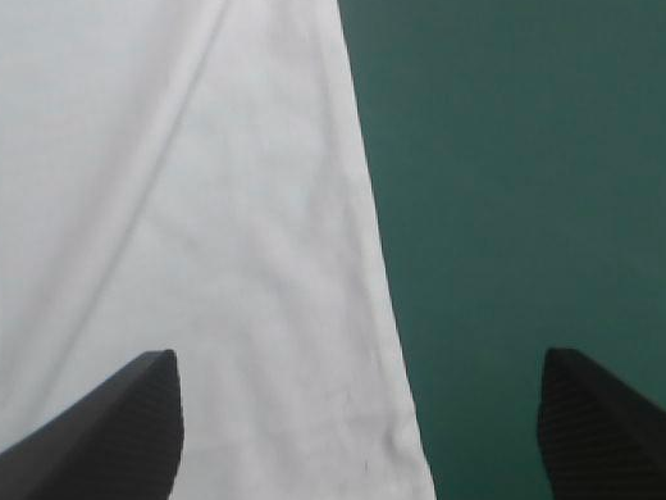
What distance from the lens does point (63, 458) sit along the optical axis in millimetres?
84

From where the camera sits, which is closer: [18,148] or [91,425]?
[91,425]

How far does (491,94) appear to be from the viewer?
0.262 metres

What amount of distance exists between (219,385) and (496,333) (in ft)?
0.387

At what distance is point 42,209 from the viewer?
0.242 metres

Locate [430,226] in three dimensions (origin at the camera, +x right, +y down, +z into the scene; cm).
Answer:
(4.1, -1.0, 26.4)

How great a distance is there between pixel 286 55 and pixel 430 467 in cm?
18.2

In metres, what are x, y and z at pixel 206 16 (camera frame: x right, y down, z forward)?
(-0.049, -0.091, 0.246)

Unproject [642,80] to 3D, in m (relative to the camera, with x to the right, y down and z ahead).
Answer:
(0.133, -0.073, 0.268)

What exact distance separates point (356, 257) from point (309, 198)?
0.031 metres

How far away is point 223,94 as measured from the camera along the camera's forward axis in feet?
0.820

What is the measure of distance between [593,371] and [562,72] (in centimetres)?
19.2

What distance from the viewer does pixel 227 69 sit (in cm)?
24.9

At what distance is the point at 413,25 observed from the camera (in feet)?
0.840

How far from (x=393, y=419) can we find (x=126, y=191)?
14.3 centimetres

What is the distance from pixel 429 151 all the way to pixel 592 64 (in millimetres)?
80

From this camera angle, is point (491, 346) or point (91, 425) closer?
point (91, 425)

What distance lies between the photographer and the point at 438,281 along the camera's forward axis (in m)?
0.267

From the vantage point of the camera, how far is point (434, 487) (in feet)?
0.905

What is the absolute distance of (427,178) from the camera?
10.31 inches
